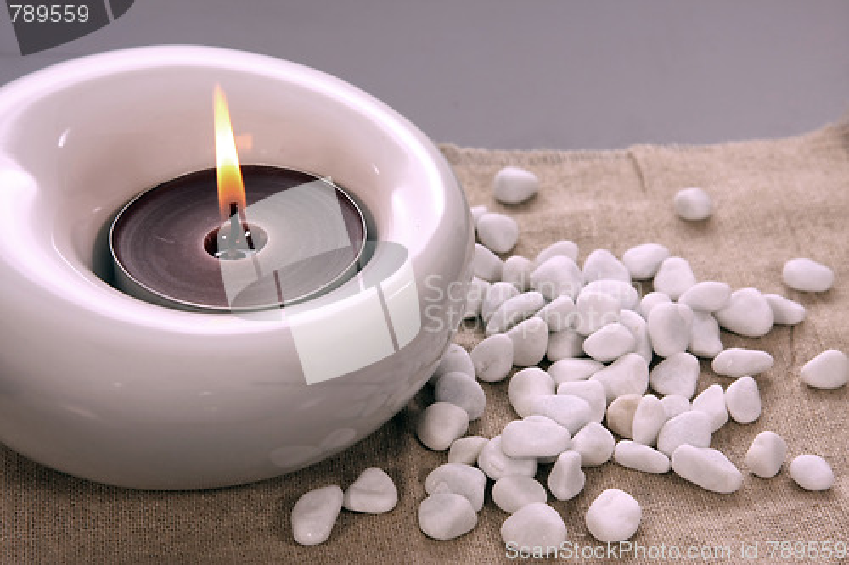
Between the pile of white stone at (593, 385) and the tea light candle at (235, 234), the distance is 9.1 centimetres.
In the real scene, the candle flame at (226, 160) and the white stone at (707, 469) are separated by 12.4 centimetres, point to point.
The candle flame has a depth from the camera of 36.7 centimetres.
